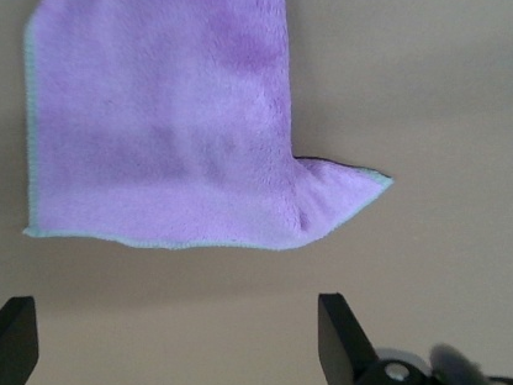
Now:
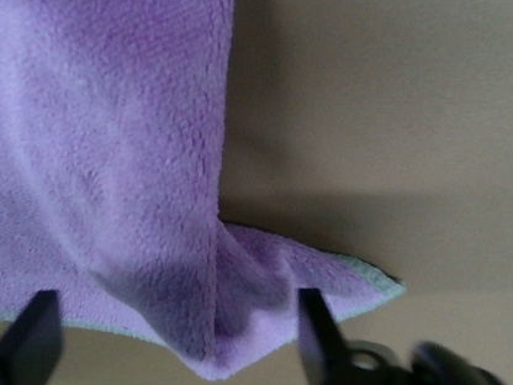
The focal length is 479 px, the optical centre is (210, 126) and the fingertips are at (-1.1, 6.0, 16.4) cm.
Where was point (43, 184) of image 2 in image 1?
[196, 146]
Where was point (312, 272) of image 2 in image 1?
[342, 177]
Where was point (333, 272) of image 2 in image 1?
[353, 175]
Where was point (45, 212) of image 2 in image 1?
[189, 167]
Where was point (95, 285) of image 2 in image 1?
[215, 213]
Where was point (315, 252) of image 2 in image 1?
[342, 166]
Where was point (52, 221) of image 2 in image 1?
[195, 171]
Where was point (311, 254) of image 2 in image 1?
[340, 167]
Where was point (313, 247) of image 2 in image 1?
[341, 164]
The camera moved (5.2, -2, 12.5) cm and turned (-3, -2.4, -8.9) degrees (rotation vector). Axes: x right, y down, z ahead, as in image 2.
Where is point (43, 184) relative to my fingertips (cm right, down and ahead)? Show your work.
In image 1: (196, 146)
Lens distortion: small
Corrected for the turn = (196, 146) rotated by (3, 2.4, 8.9) degrees = (215, 120)
Parallax in x = 215 - 43 = 172 px
Pixels from centre = 215 - 210 = 5 px
Depth = (focal length · move right - pixels from centre · move ahead) / parallax = (479 · 5.2 - 5 · 12.5) / 172 = (2490.8 - 62.5) / 172 = 2428.3 / 172 = 14.1 cm
Right of the camera = (x - centre x) · depth / focal length = (43 - 210) · 14.1 / 479 = -4.9 cm
Down from the camera = (y - centre y) · depth / focal length = (184 - 126) · 14.1 / 479 = 1.7 cm
Offset = (right, down, depth) - fingertips = (-4.9, 1.7, 14.1) - (-1.1, 6.0, 16.4) = (-3.8, -4.3, -2.3) cm
Between the fingers? no
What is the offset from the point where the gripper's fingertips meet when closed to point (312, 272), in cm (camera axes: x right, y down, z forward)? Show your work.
In image 1: (342, 177)
Lens distortion: small
Corrected for the turn = (342, 177) rotated by (3, 2.4, 8.9) degrees = (355, 174)
Parallax in y = 174 - 272 = -98 px
Pixels from centre = 174 - 126 = 48 px
Depth = (focal length · move down - pixels from centre · move ahead) / parallax = (479 · (-2) - 48 · 12.5) / (-98) = (-958 - 600) / (-98) = -1558 / (-98) = 15.9 cm
Right of the camera = (x - centre x) · depth / focal length = (312 - 210) · 15.9 / 479 = 3.4 cm
Down from the camera = (y - centre y) · depth / focal length = (272 - 126) · 15.9 / 479 = 4.8 cm
Offset = (right, down, depth) - fingertips = (3.4, 4.8, 15.9) - (-1.1, 6.0, 16.4) = (4.5, -1.2, -0.5) cm
Between the fingers? maybe
